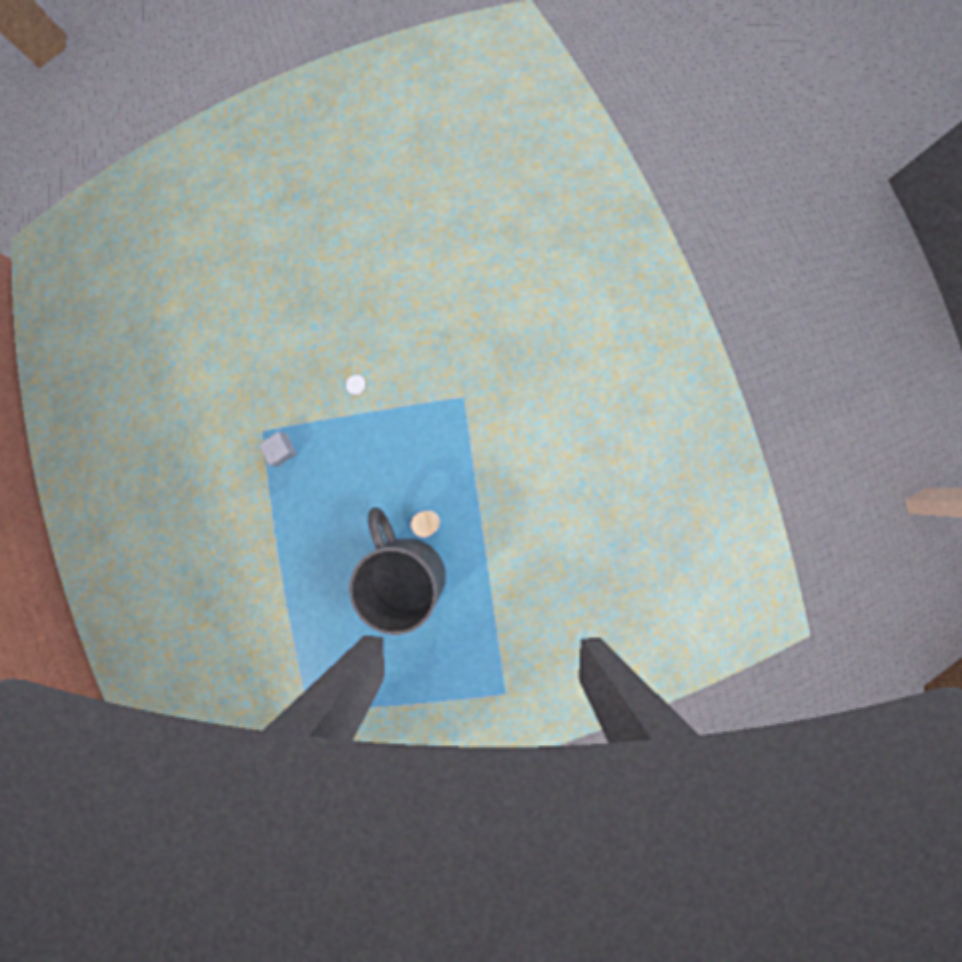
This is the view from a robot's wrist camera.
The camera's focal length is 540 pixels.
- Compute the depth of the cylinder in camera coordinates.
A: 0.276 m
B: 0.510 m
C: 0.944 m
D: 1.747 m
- B
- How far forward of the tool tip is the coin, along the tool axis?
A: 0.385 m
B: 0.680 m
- A
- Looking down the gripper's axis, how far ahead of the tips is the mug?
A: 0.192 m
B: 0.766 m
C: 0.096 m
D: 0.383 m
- D
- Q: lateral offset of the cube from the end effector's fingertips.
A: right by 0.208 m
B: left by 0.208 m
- B
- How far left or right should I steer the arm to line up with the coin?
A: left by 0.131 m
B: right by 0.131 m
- A
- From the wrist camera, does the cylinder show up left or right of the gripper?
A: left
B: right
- A
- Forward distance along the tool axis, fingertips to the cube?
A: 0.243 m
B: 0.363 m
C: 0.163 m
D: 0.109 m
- B
